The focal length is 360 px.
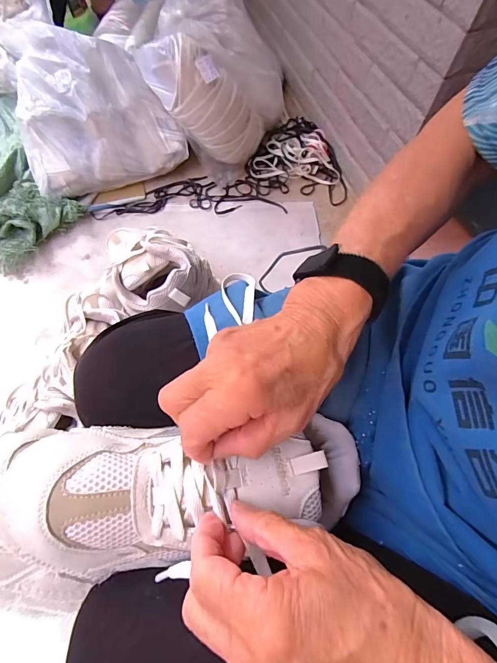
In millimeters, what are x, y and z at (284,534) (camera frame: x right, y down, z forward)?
(18, 106, 200)

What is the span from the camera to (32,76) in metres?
0.813

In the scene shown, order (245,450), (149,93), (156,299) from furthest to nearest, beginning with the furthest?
(149,93) > (156,299) > (245,450)

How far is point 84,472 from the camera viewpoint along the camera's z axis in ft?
0.737

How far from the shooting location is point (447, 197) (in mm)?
261

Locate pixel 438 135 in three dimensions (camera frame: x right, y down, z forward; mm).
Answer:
(139, -146, 265)

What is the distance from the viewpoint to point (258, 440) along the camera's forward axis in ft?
0.719

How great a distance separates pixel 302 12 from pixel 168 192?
621 mm

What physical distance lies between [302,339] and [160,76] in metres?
0.921

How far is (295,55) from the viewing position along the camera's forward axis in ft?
3.327

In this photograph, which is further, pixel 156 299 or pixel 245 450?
pixel 156 299

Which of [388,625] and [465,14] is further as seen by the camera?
[465,14]

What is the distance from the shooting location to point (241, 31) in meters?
0.856

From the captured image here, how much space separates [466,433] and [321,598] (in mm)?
129

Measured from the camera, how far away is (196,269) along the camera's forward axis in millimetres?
522

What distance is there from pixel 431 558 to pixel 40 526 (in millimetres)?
258

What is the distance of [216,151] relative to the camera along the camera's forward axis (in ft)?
2.912

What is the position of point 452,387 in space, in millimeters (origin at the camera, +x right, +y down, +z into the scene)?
(125, 33, 237)

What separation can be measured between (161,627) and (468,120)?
38.2 centimetres

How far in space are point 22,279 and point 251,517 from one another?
0.874 metres

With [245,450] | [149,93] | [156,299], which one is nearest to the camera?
[245,450]

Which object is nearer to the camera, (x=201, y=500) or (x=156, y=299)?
(x=201, y=500)

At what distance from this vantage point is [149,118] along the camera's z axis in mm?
871
